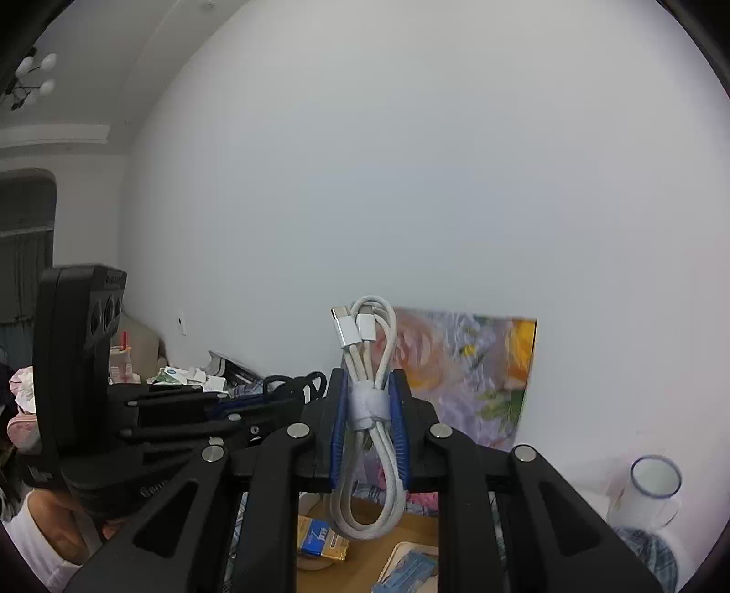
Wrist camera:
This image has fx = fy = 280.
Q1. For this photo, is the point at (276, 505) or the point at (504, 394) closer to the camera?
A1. point at (276, 505)

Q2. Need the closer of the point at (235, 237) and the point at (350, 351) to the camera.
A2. point at (350, 351)

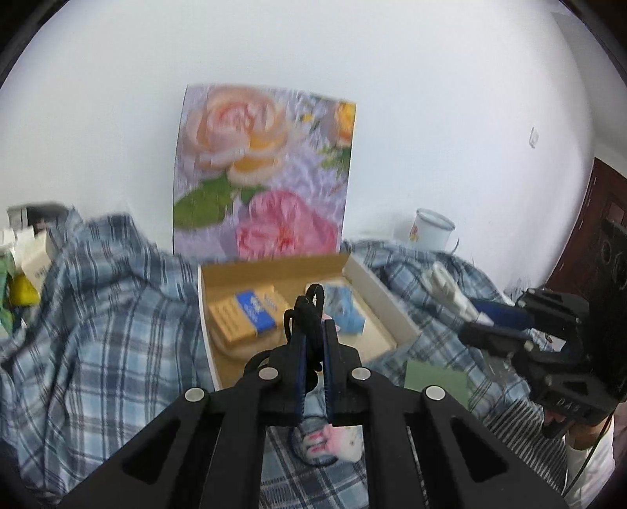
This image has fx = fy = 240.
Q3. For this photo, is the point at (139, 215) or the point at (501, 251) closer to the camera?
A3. point at (139, 215)

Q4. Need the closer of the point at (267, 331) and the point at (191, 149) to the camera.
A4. point at (267, 331)

